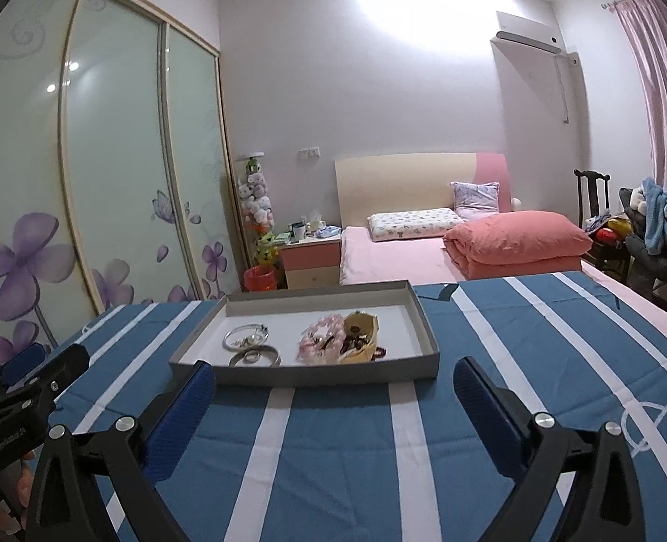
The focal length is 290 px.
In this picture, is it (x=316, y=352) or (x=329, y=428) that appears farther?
(x=316, y=352)

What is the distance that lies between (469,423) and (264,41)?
280.2cm

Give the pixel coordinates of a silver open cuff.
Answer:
[254,359]

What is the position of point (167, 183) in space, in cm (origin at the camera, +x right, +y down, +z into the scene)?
(-96.8, -51.5, 142.3)

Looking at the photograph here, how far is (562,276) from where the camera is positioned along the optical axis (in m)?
0.46

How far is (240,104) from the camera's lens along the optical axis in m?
2.07

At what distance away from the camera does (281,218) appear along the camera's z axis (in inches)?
93.85

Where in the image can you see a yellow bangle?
(361,340)

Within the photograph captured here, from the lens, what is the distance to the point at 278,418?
0.26 meters

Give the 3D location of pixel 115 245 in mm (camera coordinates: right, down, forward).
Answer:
(-976, -123, 1008)

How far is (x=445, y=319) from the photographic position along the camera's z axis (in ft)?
1.30

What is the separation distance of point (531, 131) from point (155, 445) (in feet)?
9.76

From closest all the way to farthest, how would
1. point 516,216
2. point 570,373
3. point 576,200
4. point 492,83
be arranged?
point 570,373 < point 516,216 < point 492,83 < point 576,200

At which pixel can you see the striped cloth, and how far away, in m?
(336, 465), 0.201 m

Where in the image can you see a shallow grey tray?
(429, 349)

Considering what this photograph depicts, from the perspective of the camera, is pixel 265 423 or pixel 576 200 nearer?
pixel 265 423

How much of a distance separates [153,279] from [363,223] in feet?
5.22

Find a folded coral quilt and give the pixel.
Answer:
[517, 242]

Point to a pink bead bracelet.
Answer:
(322, 338)

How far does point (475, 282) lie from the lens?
49.6 cm

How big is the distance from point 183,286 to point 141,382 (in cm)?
138.7

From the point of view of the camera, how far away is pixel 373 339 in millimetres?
331

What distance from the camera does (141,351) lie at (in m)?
0.40
